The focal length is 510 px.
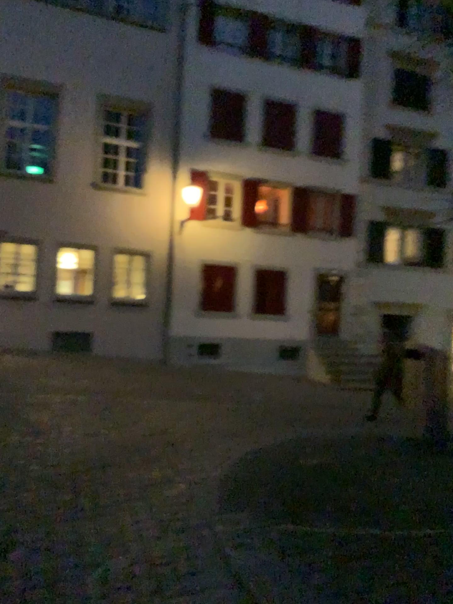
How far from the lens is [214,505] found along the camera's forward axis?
11.4 feet

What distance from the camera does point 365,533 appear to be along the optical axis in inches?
119

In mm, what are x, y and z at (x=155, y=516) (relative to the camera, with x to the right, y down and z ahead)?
(-451, 1429, 3275)

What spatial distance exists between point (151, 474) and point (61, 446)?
0.99m

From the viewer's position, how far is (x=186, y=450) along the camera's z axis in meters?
4.85

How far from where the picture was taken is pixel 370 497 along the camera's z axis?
12.3 ft

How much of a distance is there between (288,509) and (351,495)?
66 cm

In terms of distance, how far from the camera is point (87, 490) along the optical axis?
364cm

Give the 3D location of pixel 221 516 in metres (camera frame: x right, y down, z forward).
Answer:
(-0.02, 1.41, 3.24)

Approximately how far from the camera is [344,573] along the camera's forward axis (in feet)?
8.13

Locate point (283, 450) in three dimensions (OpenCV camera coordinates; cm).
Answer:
(54, 146, 477)

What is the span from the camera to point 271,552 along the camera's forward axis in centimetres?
267

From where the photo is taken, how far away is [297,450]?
484 cm

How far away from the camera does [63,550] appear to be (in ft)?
8.97
